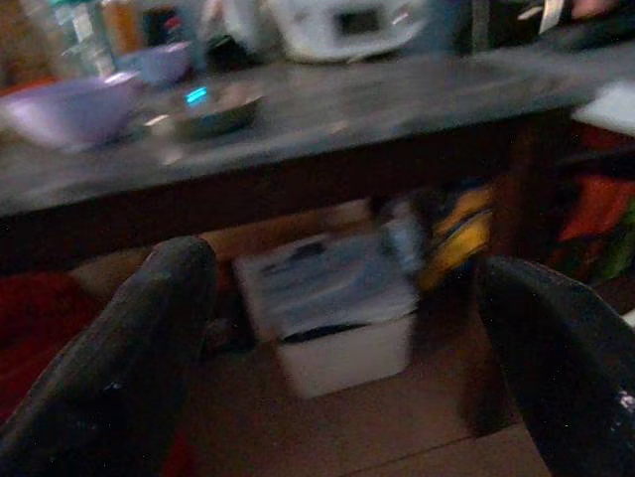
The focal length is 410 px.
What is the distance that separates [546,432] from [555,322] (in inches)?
0.82

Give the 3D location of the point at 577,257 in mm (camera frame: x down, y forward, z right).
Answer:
(49, 1025, 657)

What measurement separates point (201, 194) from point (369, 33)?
0.50m

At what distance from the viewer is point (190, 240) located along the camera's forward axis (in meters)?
0.09

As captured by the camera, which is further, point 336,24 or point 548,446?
point 336,24

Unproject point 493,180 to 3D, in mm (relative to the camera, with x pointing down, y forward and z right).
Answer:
(-81, 558, 239)

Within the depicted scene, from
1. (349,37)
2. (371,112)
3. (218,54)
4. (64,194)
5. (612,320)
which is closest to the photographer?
(612,320)

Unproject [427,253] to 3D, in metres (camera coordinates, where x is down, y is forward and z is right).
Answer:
(0.039, 1.016, 0.267)

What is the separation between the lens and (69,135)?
412mm

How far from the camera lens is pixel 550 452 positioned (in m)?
0.07

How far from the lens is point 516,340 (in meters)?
0.08

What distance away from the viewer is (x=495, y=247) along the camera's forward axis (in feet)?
2.00

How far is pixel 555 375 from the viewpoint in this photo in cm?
7.1

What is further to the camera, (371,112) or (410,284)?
(410,284)

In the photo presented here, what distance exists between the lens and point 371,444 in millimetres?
851

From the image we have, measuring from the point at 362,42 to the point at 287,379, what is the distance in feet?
2.57

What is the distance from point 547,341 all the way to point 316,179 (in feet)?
1.13

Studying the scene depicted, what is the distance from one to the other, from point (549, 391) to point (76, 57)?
2.357 ft

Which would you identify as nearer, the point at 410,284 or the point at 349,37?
the point at 349,37

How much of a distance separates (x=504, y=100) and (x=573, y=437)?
0.41 metres

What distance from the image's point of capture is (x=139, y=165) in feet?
1.28

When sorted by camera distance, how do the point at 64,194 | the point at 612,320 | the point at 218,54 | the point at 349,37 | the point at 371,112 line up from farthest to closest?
the point at 218,54
the point at 349,37
the point at 371,112
the point at 64,194
the point at 612,320

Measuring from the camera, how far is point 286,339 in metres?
0.86
